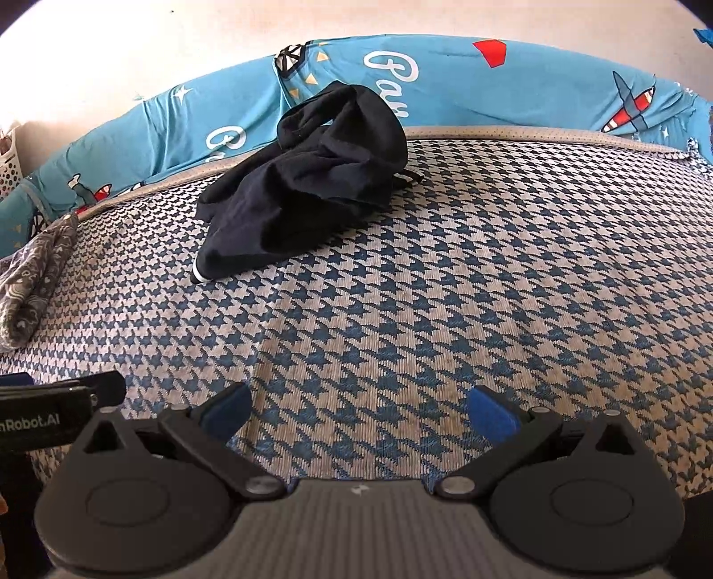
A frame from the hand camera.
Need depth of point (397, 319) from the camera. Tell me briefly. Roughly 241 mm from the viewpoint.
Need depth of point (601, 438) from the camera. Tell me briefly. Roughly 64 mm from the viewpoint.
Need depth of point (169, 560) from the camera. Tell me briefly. Roughly 32 mm from the viewpoint.
Need depth of point (544, 203) from the camera. Tell me briefly. Roughly 314 mm from the viewpoint.
Need depth of point (376, 131) from the camera. Tell me briefly. Roughly 305 mm from the viewpoint.
Need depth of point (404, 89) from the camera. Tell me briefly. Roughly 437 mm from the viewpoint.
Could you estimate how far point (145, 399) is from the camera? Tell me briefly. Maybe 218 mm.
Judging from the image, how far is point (404, 89) from point (169, 560)? Answer in a sentence. They're about 565 mm apart.
